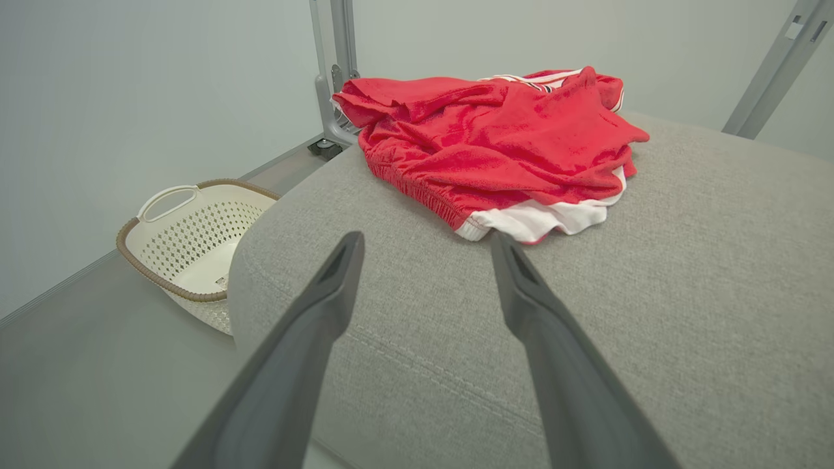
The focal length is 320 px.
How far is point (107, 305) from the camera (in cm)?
53.0
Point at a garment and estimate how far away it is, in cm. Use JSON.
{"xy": [511, 183], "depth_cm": 22.7}
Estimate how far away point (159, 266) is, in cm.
61.1
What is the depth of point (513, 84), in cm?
29.9
